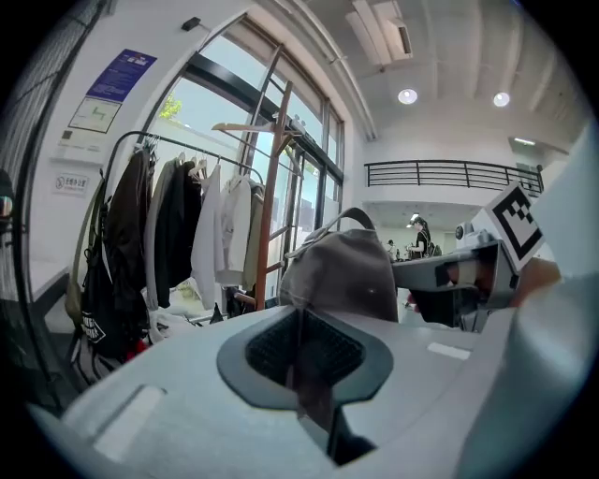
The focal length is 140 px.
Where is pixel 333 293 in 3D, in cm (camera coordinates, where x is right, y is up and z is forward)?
(2.6, -4.2, 10.3)

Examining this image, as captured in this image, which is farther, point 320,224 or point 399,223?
point 399,223

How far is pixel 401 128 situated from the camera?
3.404 m

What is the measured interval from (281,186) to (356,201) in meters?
2.305

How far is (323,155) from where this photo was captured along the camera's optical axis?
235.8 cm

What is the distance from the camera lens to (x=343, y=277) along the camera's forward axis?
0.105 meters

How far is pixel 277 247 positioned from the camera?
6.053ft

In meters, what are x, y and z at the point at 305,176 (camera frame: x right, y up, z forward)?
(0.090, 0.997, 2.146)

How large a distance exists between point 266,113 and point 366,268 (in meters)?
2.044

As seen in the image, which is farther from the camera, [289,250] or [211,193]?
[289,250]

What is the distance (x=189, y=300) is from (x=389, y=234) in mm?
5642

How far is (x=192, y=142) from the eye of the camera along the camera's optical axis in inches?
35.70

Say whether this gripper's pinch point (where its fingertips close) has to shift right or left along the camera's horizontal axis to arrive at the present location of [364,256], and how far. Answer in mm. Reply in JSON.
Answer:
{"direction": "right", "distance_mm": 45}

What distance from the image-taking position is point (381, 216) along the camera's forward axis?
4681 mm

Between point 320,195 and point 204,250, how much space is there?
2.215 meters

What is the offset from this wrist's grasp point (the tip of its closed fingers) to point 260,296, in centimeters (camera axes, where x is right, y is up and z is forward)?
(-13.6, -13.5, 32.2)

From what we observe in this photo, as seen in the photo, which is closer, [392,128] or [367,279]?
[367,279]

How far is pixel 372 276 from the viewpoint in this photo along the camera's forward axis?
10.6 centimetres

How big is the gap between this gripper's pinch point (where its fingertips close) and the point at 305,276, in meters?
0.025

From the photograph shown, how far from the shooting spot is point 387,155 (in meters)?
3.672

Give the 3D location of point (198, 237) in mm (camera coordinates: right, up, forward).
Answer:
(-481, 6, 589)

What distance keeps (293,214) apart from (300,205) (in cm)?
25.0

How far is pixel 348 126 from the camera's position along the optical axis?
3.204m

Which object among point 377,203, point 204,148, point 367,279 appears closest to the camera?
point 367,279

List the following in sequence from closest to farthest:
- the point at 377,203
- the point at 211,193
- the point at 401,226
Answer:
the point at 211,193 < the point at 377,203 < the point at 401,226

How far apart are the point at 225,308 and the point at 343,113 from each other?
482.5 centimetres

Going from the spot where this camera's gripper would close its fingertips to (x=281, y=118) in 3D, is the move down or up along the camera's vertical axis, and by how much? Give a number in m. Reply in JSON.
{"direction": "up", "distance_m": 0.496}
